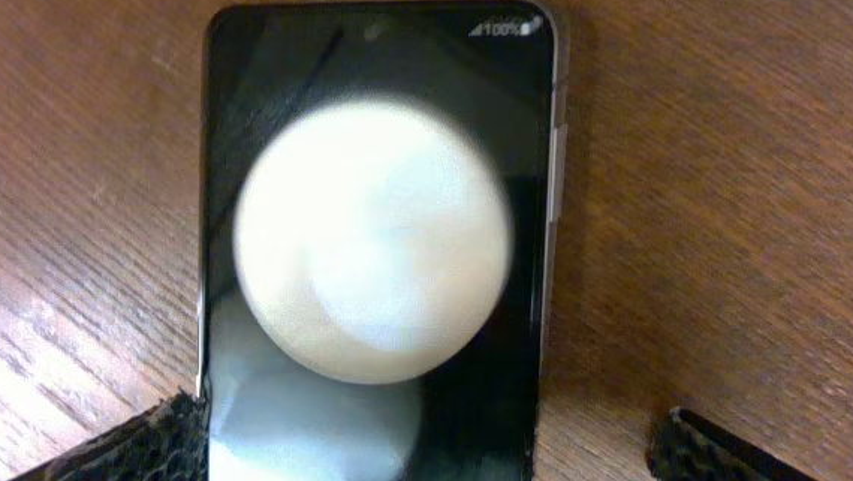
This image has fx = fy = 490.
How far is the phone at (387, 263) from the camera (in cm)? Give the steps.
Physical span ≈ 7.4 cm
Edge pixels: (202, 260), (552, 267)
Span in pixels = sqrt((552 - 202)^2 + (267 - 260)^2) = 350 px
Distance from the camera = focal length * physical span / span in pixels = 490 * 7.4 / 350 = 10.4 cm
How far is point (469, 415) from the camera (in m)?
0.096
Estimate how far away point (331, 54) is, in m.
0.097
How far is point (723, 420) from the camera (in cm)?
9.8
